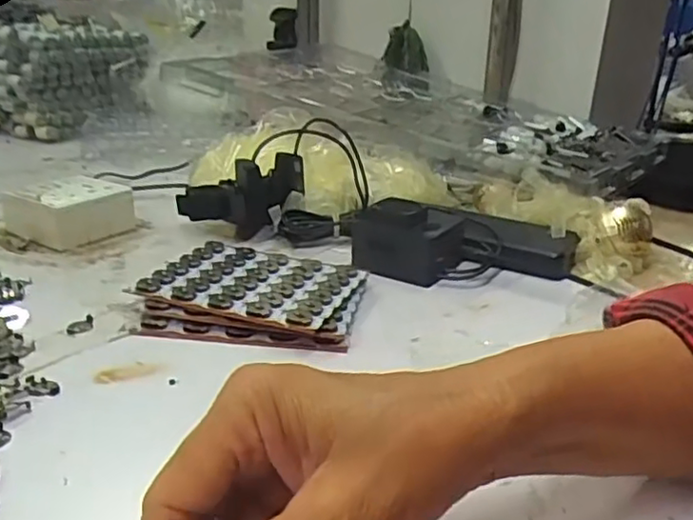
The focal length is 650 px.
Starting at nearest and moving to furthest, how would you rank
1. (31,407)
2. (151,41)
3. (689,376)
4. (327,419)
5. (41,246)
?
(327,419), (689,376), (31,407), (41,246), (151,41)

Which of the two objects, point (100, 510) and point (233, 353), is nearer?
point (100, 510)

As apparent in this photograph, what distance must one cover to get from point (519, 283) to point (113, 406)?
13.35 inches

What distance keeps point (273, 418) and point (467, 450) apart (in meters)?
0.067

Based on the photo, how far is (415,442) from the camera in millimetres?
211

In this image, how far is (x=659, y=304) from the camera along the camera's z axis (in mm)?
300

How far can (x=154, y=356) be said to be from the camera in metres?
0.411

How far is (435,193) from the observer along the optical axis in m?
0.670

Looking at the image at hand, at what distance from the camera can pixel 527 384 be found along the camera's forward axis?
0.771 feet

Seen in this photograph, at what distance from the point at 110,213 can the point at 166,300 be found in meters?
0.187

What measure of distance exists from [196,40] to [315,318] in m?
0.855

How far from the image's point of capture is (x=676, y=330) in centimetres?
28.1

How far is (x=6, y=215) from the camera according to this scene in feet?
1.969

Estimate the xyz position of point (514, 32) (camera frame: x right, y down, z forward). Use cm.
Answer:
(25.3, -34.1, 97.6)

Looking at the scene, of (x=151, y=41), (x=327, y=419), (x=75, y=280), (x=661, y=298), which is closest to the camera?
(x=327, y=419)

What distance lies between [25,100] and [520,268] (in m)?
0.754

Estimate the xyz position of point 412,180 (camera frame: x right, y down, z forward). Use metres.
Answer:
(0.068, -0.081, 0.664)

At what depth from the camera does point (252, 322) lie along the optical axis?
17.08 inches

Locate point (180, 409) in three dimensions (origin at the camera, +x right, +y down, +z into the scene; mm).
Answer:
(-93, 84, 362)

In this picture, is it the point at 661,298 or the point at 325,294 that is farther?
the point at 325,294

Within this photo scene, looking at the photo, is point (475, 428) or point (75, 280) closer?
point (475, 428)

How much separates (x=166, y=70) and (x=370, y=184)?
38.1 centimetres

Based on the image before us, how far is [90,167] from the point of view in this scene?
2.724ft
